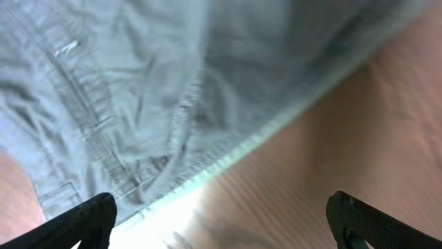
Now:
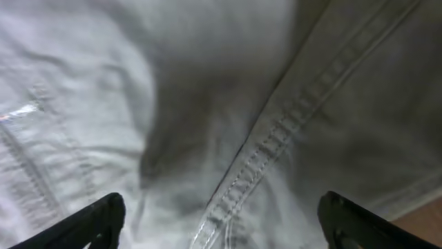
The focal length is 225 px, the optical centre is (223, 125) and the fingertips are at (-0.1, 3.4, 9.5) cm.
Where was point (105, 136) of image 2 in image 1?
[117, 60]
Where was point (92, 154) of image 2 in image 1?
[109, 73]
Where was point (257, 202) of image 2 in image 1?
[209, 93]
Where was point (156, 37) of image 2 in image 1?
out of view
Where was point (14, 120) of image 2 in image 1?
[63, 54]
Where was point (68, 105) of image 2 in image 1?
[95, 42]
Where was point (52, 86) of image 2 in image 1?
[85, 30]
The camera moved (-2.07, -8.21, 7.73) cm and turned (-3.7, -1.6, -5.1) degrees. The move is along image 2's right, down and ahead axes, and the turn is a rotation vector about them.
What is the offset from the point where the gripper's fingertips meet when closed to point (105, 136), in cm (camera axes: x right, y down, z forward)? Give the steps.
In image 1: (117, 60)
Lens distortion: small
Corrected for the turn = (117, 60) rotated by (3.7, 1.6, 5.1) degrees = (129, 36)
Disparity in y = 36 - 136 = -100 px
Pixels from centre = 36 - 125 = -89 px
Depth = (focal length * move down - pixels from centre * move ahead) / disparity = (225 * (-8.21) - (-89) * 7.73) / (-100) = (-1847.25 - (-687.97)) / (-100) = -1159.28 / (-100) = 11.6 cm
Right of the camera = (x - centre x) * depth / focal length = (105 - 223) * 11.6 / 225 = -6.1 cm
Down from the camera = (y - centre y) * depth / focal length = (136 - 125) * 11.6 / 225 = 0.6 cm
Offset = (right, down, depth) - fingertips = (-6.1, 0.6, 11.6) - (-0.1, 3.4, 9.5) = (-6.0, -2.8, 2.1) cm
Between the fingers? no
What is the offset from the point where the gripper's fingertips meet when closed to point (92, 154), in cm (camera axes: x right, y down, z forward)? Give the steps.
In image 1: (109, 73)
Lens distortion: small
Corrected for the turn = (109, 73) rotated by (3.7, 1.6, 5.1) degrees = (120, 48)
Disparity in y = 48 - 154 = -106 px
Pixels from centre = 48 - 125 = -77 px
Depth = (focal length * move down - pixels from centre * move ahead) / disparity = (225 * (-8.21) - (-77) * 7.73) / (-106) = (-1847.25 - (-595.21)) / (-106) = -1252.04 / (-106) = 11.8 cm
Right of the camera = (x - centre x) * depth / focal length = (92 - 223) * 11.8 / 225 = -6.9 cm
Down from the camera = (y - centre y) * depth / focal length = (154 - 125) * 11.8 / 225 = 1.5 cm
Offset = (right, down, depth) - fingertips = (-6.9, 1.5, 11.8) - (-0.1, 3.4, 9.5) = (-6.8, -1.9, 2.3) cm
Between the fingers? no
